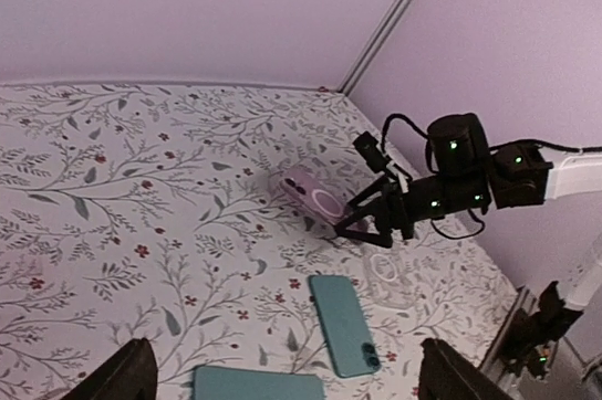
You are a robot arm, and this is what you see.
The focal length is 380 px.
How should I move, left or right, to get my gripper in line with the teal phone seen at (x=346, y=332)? Right
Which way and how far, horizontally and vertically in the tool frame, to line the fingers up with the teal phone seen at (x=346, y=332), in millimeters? Right: 77 mm, down: 291 mm
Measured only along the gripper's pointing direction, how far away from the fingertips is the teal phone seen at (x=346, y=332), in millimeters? ~255 mm
